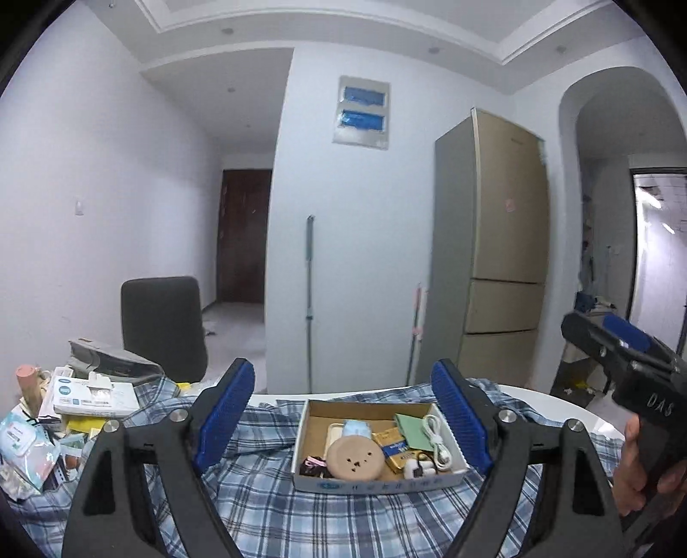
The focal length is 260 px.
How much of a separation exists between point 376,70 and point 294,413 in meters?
1.86

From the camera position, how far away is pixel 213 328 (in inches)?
112.90

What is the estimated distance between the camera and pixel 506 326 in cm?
110.2

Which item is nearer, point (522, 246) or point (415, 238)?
point (522, 246)

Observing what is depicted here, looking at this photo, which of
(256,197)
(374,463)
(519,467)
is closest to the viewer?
(519,467)

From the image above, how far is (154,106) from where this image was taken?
1416 mm

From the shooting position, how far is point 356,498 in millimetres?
265

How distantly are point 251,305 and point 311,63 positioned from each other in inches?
136.52

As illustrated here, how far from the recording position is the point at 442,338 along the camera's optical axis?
51.41 inches

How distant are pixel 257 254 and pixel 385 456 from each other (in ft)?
12.71

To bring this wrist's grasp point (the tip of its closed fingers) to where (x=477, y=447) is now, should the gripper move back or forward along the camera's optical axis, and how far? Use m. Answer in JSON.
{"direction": "back", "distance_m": 0.065}

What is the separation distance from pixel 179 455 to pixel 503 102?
2420 millimetres

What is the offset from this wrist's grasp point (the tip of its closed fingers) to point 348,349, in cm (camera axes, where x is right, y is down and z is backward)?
(2.8, 31.3, -139.3)

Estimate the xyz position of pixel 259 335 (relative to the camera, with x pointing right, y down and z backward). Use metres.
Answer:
(-0.949, 0.509, -2.845)

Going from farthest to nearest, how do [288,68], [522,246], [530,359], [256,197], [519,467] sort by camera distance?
[256,197] → [288,68] → [530,359] → [522,246] → [519,467]

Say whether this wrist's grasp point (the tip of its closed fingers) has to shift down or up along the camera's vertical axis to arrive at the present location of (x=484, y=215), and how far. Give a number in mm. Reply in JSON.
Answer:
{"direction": "up", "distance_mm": 358}

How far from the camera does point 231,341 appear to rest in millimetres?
2588

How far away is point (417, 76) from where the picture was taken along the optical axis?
129.3 cm

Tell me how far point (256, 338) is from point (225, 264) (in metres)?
1.70

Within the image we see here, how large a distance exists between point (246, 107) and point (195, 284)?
7.415 ft

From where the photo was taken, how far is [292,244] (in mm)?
1397

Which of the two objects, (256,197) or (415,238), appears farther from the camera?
(256,197)

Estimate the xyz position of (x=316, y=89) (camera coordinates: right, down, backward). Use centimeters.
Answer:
(-16.0, -120.6, -124.7)

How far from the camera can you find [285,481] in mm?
288

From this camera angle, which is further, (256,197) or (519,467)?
(256,197)

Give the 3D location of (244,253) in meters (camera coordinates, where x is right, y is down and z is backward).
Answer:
(-1.529, -0.562, -3.847)

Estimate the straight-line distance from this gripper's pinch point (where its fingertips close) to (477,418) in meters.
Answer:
0.07
